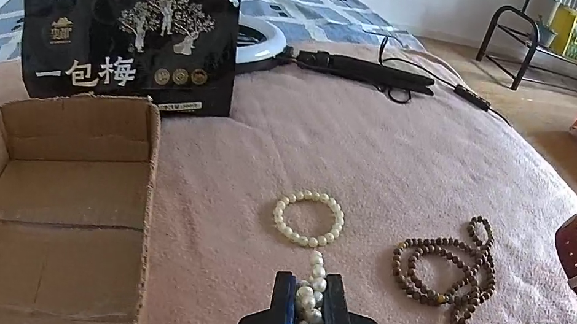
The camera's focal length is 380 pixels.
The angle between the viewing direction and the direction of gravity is 52 degrees.
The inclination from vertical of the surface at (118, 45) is 19 degrees.
